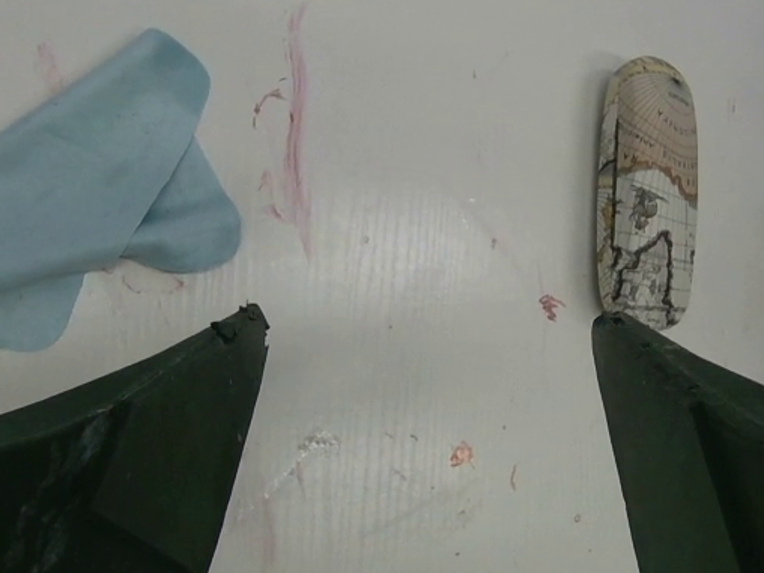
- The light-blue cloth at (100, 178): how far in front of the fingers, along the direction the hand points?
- 7.8 centimeters
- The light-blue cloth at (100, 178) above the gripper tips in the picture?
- Yes
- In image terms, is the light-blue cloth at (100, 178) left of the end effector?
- Yes
